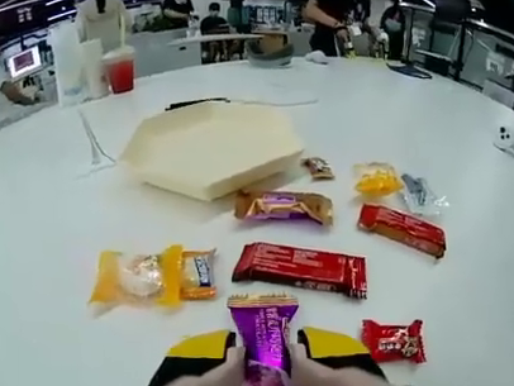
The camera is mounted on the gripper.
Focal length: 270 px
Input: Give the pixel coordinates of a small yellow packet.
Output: (379, 180)
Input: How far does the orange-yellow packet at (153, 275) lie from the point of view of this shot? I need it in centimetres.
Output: around 16.7 cm
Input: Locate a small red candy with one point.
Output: (394, 339)
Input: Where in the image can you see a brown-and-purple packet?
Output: (284, 206)
